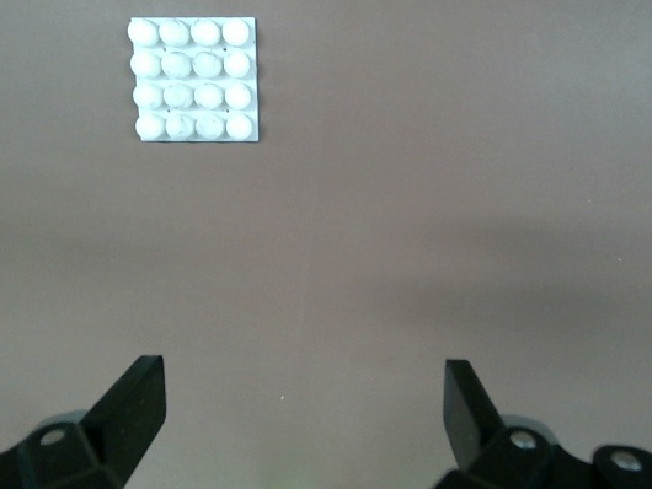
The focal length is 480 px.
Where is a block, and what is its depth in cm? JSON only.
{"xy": [193, 65], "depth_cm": 49.0}
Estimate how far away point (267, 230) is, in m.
0.535
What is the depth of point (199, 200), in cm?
53.0
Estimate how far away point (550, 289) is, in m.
0.540
